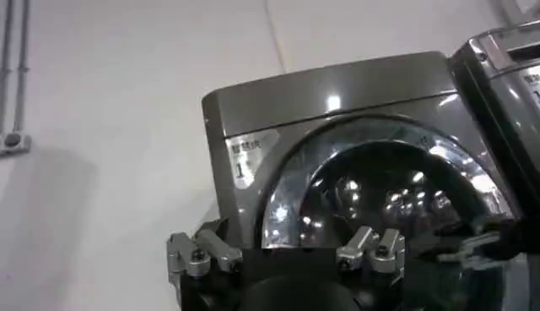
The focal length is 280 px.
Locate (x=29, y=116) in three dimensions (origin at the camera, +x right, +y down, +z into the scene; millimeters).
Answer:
(-1298, -231, 1489)

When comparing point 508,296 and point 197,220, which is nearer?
point 508,296

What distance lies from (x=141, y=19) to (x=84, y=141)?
2.854 feet

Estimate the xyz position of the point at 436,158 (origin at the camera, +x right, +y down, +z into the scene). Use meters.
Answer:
(0.388, -0.002, 0.647)

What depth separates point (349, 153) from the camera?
0.647 m

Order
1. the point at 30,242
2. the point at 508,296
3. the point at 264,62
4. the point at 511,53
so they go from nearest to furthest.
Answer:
the point at 508,296, the point at 511,53, the point at 30,242, the point at 264,62

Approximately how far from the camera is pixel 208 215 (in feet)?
4.455

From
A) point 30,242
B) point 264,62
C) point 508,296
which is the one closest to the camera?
point 508,296

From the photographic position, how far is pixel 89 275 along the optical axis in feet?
4.056

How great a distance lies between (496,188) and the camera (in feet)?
2.069

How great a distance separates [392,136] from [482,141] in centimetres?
23.9

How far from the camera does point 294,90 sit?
2.285 ft

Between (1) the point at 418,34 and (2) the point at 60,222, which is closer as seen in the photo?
(2) the point at 60,222

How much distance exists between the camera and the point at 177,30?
1.748m

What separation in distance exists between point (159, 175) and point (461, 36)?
212.9 cm

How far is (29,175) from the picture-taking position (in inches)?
54.37

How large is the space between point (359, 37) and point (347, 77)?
1310mm

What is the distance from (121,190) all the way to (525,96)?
5.181ft

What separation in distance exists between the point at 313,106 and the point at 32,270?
1434 millimetres

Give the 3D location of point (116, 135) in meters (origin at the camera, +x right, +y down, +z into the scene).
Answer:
(-0.821, -0.125, 1.478)

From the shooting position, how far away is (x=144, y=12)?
178.4 centimetres

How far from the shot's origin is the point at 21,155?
4.635ft

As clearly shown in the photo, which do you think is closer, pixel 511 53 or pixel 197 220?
pixel 511 53
